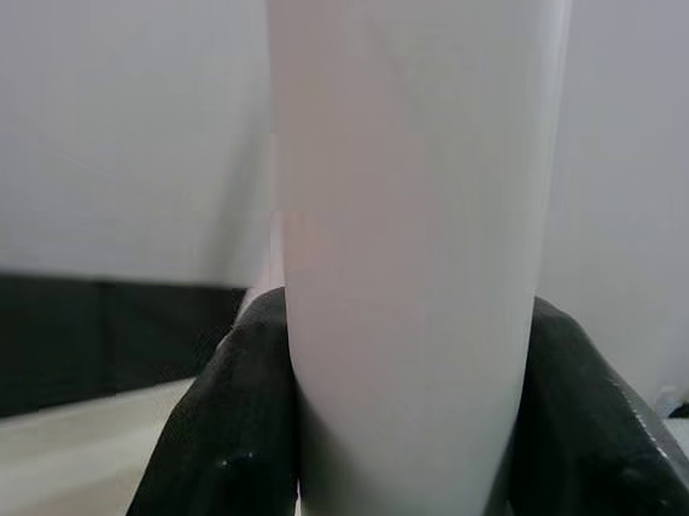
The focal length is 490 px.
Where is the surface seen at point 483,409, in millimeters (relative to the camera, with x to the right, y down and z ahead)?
(17, 18, 60)

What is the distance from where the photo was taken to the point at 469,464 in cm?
6.1

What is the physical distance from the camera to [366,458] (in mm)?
61

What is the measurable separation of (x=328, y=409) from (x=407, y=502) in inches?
0.60

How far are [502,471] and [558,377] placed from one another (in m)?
0.015

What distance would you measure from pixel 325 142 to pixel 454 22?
1.9cm

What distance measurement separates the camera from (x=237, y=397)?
0.190 feet

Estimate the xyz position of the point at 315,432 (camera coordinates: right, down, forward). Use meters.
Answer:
(-0.004, 0.023, 0.065)

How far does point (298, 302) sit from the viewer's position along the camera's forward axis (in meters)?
0.063

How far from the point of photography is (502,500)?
6.6cm

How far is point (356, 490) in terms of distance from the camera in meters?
0.063

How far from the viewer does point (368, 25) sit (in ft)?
0.176

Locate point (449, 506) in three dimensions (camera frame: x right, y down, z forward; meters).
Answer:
(0.014, 0.032, 0.062)

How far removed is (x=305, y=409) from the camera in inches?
2.56

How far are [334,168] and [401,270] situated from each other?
0.045 ft

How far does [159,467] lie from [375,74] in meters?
0.050

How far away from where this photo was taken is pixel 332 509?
67 millimetres
